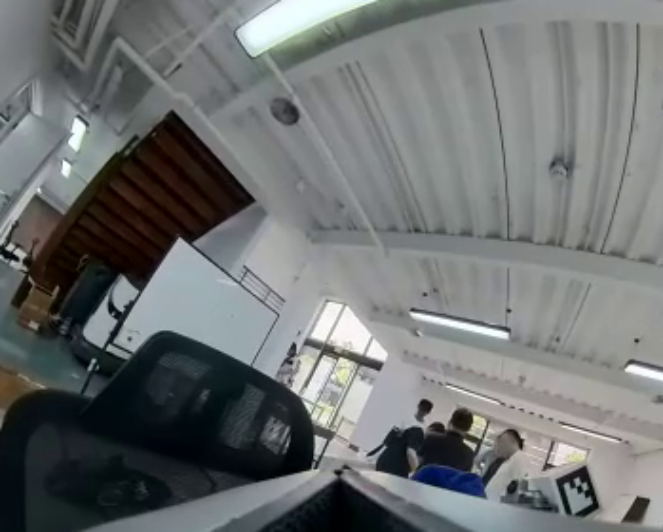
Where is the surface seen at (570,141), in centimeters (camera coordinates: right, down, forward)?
(133.4, -78.6, 135.8)

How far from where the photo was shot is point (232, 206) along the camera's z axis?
3363 mm

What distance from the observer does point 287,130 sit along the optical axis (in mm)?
2435

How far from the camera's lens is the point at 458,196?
2155mm

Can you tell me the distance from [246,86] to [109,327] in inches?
101.95

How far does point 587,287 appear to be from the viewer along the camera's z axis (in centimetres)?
201.6

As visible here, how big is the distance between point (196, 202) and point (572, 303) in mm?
4110

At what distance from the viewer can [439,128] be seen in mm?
1789

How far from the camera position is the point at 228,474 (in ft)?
1.27

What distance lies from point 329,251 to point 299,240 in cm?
43.8

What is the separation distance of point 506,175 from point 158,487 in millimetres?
2267

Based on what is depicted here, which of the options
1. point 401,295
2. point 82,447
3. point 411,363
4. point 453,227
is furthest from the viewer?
point 411,363

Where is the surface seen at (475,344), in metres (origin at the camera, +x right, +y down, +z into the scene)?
(1.985, 1.014, 3.563)

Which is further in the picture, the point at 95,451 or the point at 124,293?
the point at 124,293

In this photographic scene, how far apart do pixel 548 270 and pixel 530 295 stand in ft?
2.27

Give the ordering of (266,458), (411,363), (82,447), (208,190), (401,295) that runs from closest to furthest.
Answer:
(82,447), (266,458), (208,190), (401,295), (411,363)

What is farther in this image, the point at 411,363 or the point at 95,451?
the point at 411,363

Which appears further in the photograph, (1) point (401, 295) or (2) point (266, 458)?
(1) point (401, 295)

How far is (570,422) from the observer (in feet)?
11.40

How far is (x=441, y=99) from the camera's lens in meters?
1.63

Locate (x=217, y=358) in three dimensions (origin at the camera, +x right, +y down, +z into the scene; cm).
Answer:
(-18.8, 14.4, 43.4)

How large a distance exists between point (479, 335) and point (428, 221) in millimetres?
2040

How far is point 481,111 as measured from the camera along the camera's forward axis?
155.3cm
